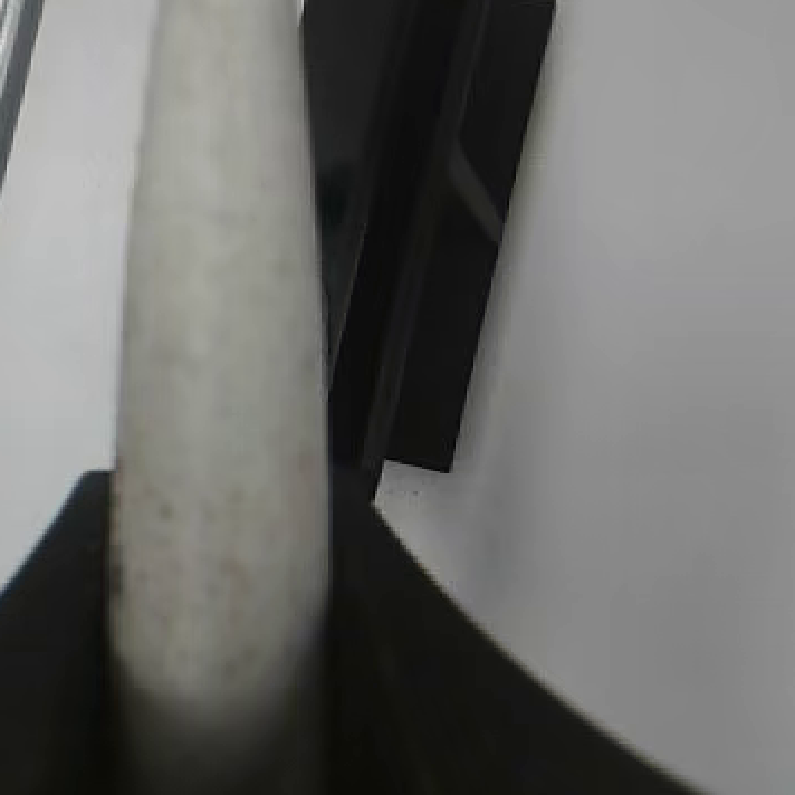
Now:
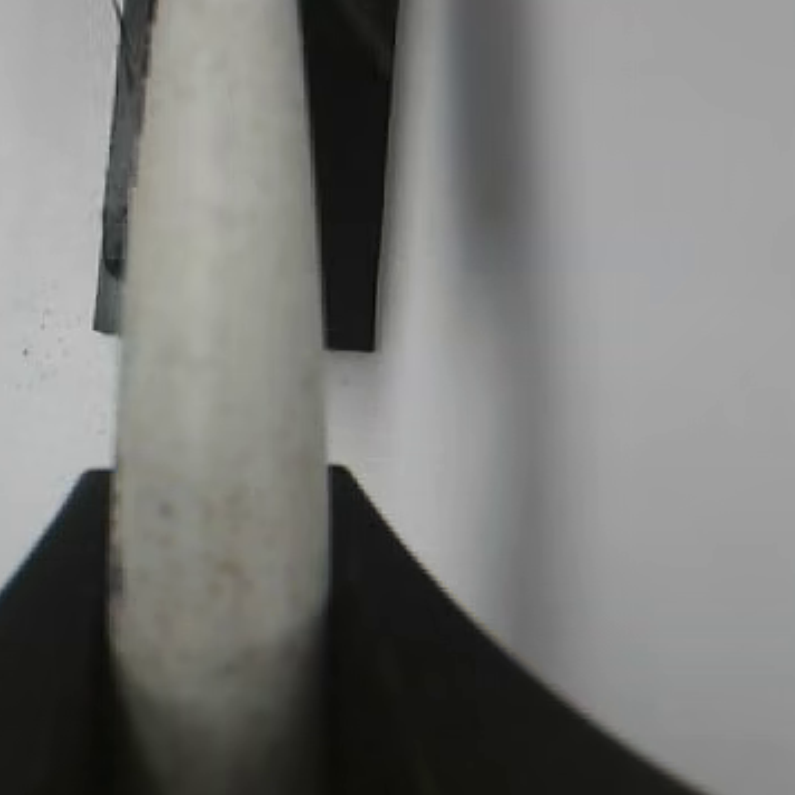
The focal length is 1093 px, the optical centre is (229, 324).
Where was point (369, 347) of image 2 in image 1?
[446, 468]
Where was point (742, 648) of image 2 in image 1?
[713, 754]
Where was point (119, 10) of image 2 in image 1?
hidden
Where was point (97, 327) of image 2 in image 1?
hidden
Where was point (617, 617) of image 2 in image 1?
[616, 715]
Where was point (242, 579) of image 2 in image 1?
moved
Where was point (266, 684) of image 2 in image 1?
moved
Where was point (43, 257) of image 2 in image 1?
hidden
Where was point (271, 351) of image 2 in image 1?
moved
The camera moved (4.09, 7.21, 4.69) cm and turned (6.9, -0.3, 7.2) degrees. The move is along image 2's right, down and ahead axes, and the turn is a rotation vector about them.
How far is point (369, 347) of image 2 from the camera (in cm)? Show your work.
In image 1: (446, 468)
Lens distortion: small
Without the rotation = (446, 468) rotated by (-6.9, 0.3, -7.2) degrees = (482, 575)
Shift in y = 575 - 347 = 228 px
Pixels from centre = 575 - 324 = 251 px
Depth = (focal length * move down - pixels from centre * move ahead) / shift = (1093 * 7.21 - 251 * 4.69) / 228 = (7880.53 - 1177.19) / 228 = 6703.34 / 228 = 29.4 cm
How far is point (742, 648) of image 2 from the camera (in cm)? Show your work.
In image 1: (713, 754)
Lens distortion: small
Without the rotation = (713, 754) rotated by (-6.9, 0.3, -7.2) degrees = (808, 845)
Shift in y = 845 - 648 = 197 px
Pixels from centre = 845 - 324 = 521 px
Depth = (focal length * move down - pixels from centre * move ahead) / shift = (1093 * 7.21 - 521 * 4.69) / 197 = (7880.53 - 2443.49) / 197 = 5437.04 / 197 = 27.6 cm
